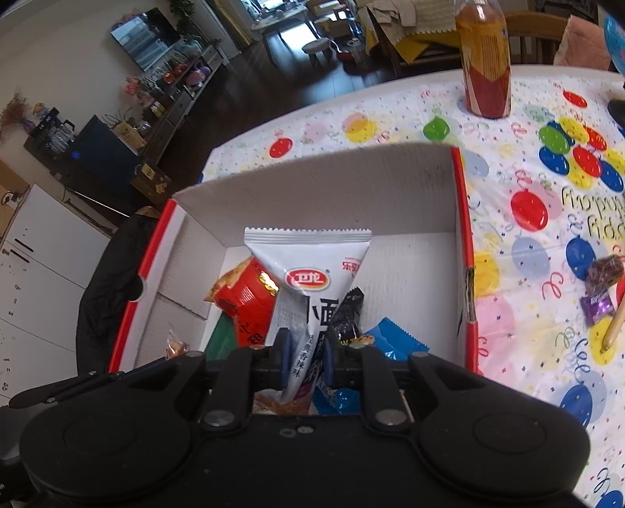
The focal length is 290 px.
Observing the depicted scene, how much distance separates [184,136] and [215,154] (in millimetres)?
2538

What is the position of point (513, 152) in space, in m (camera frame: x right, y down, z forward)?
(0.238, -0.131, 0.256)

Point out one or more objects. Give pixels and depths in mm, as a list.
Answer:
- blue packet [391,340]: 183 mm
- box [332,188]: 237 mm

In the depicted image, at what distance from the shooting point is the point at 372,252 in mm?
277

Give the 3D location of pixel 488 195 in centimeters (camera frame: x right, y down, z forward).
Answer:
(18.6, -7.3, 25.0)

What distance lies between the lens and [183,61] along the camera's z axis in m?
2.71

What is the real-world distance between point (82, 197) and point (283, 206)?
2.23 metres

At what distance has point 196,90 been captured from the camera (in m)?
2.71

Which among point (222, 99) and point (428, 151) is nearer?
point (428, 151)

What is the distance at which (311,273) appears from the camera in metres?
0.13

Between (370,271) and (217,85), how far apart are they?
3.76m

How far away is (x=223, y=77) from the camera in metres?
3.08

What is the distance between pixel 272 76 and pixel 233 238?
2797 millimetres

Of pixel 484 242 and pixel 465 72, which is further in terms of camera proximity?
pixel 465 72

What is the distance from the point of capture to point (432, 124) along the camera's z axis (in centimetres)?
32.3

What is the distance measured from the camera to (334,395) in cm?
17.7

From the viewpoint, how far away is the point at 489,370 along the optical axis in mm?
186

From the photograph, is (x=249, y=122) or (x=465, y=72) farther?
(x=249, y=122)
